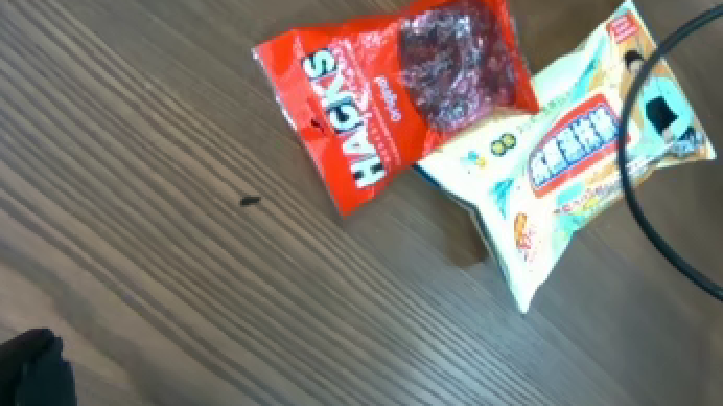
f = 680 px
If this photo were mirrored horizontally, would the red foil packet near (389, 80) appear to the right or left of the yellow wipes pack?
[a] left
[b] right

b

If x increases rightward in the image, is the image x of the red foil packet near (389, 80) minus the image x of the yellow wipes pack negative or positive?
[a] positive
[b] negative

b

